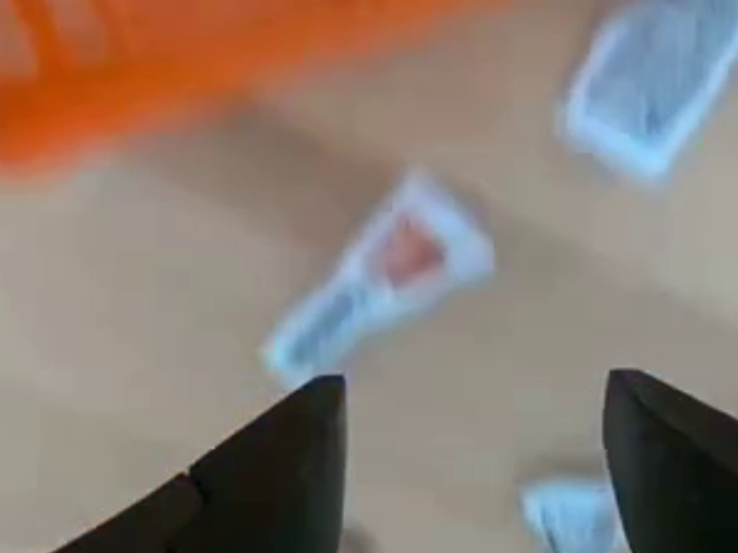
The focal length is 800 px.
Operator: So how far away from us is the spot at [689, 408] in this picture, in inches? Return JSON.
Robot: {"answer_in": 3.5}
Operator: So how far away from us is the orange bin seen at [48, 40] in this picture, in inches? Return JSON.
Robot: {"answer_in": 6.0}
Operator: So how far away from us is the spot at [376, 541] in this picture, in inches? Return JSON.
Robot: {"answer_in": 8.4}
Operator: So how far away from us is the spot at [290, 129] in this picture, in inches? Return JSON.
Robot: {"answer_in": 7.2}
